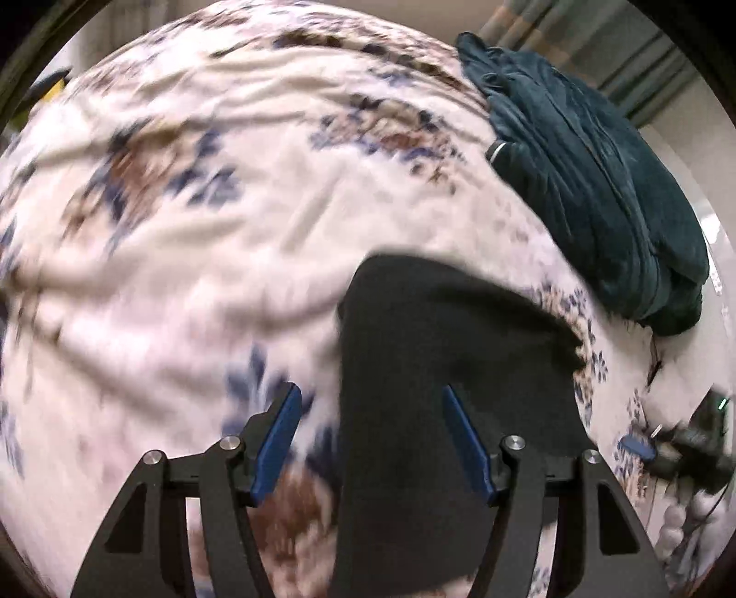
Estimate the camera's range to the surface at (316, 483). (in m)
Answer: ~0.172m
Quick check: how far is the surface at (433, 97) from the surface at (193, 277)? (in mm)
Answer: ~501mm
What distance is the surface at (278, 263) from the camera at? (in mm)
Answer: ~215mm
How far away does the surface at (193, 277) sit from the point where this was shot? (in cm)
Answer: ~18.5cm
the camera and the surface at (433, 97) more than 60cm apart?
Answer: no
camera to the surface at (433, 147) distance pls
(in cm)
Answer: ~34.7cm
